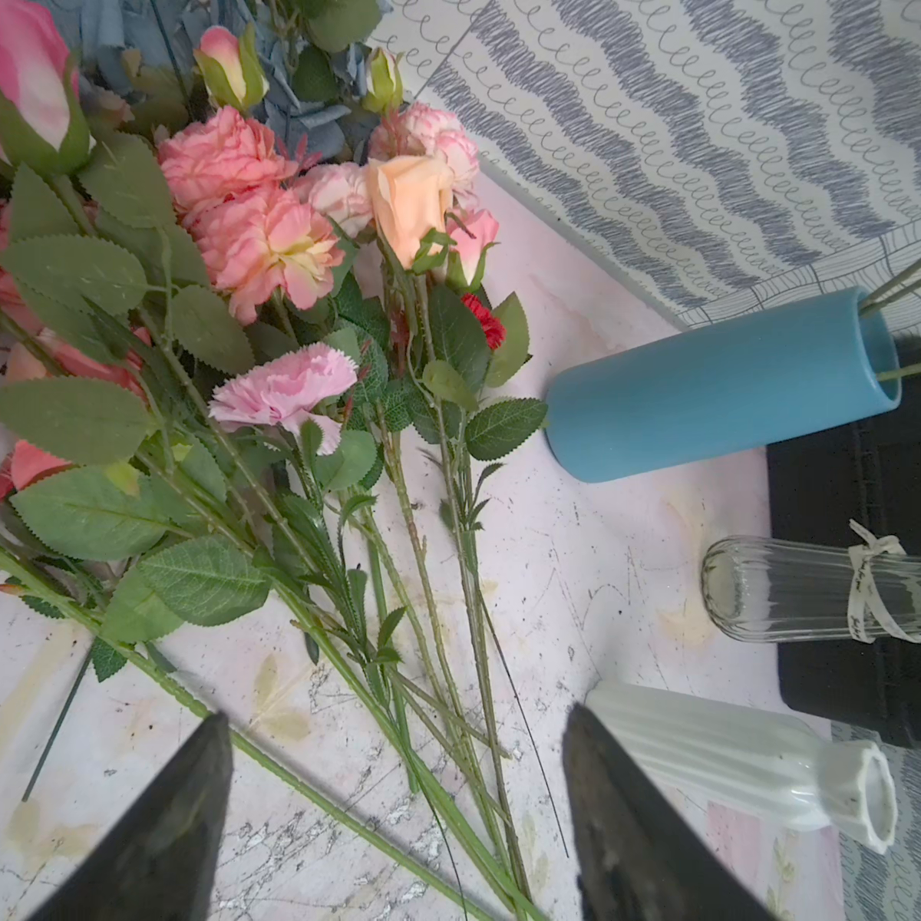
Operator: Estimate how much forward motion is left before the fingertips draw level with the matte teal cylindrical vase located at (770, 375).
A. 201 cm B. 48 cm C. 24 cm D. 98 cm
Robot: C
Operator: gripper to the matte teal cylindrical vase located at (770, 375): go left or go right?
A. left B. right
Robot: B
